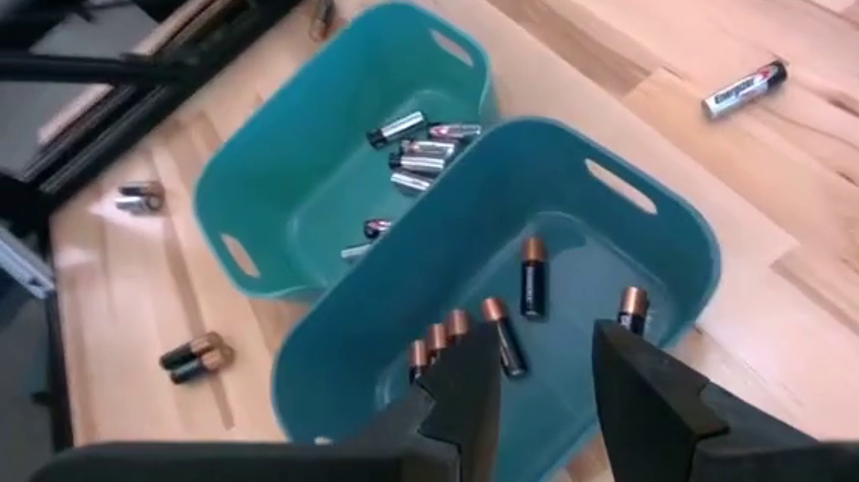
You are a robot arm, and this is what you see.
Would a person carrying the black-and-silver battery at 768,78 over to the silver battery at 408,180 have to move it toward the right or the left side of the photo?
left

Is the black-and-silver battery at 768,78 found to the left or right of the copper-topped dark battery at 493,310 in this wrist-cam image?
right

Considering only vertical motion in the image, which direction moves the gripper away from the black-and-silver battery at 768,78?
down

